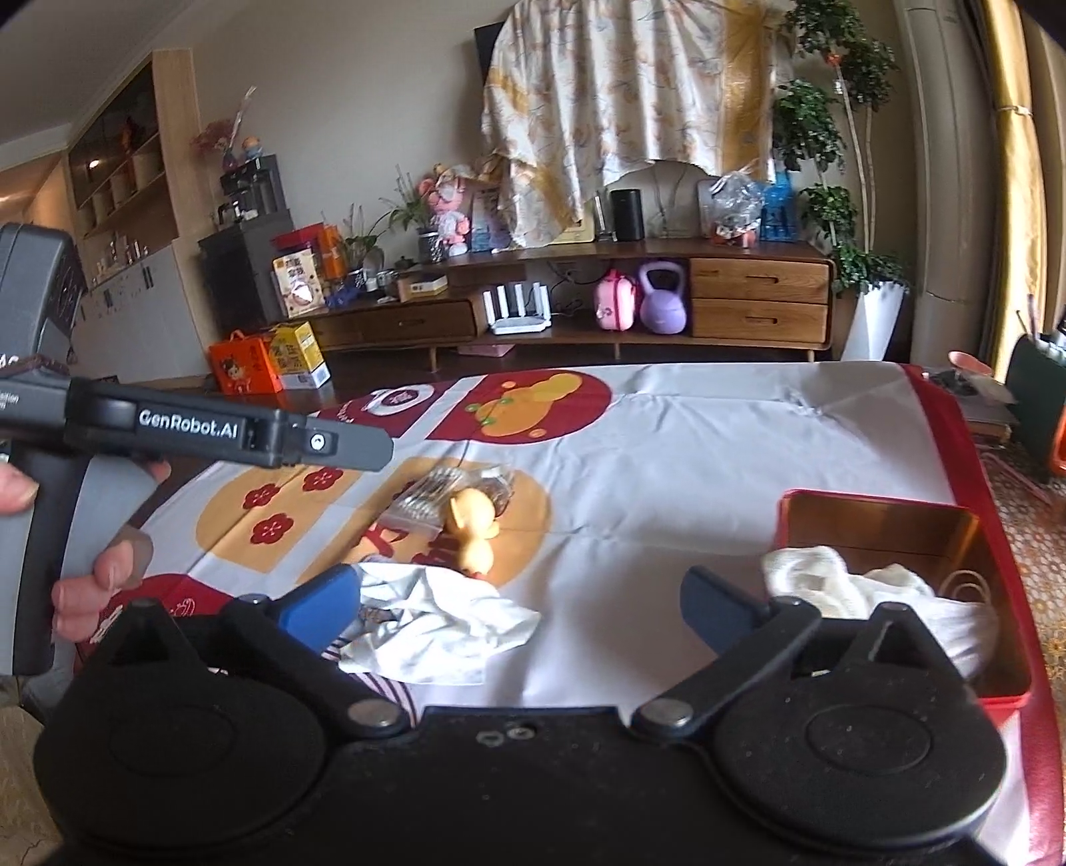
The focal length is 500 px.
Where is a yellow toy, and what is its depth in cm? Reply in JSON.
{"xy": [472, 524], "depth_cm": 41.5}
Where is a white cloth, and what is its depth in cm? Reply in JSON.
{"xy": [453, 621], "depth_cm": 33.8}
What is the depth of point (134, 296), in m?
2.52
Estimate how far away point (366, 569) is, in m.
0.36
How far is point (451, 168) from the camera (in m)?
1.84
